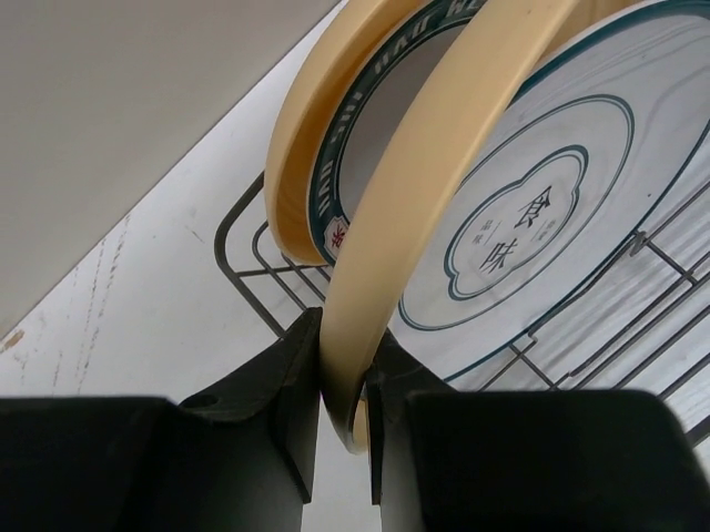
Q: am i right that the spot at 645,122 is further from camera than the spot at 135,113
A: Nope
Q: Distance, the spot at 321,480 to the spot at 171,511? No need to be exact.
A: 35 cm
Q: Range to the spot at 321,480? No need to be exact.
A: 35 cm
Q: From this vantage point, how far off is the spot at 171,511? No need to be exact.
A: 4 cm
